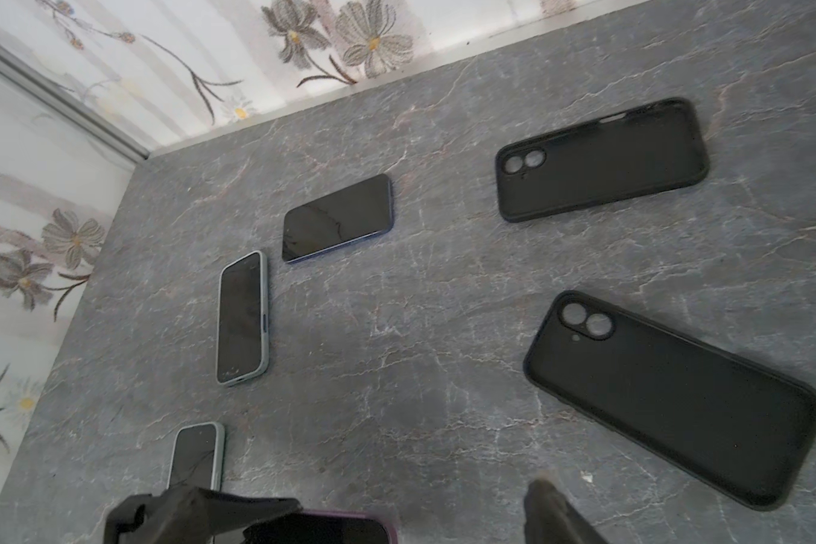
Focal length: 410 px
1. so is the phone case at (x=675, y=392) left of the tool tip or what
no
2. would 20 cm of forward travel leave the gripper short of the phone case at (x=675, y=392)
no
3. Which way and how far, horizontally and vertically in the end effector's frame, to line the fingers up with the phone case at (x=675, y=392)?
right: 20.5 cm, down: 9.5 cm
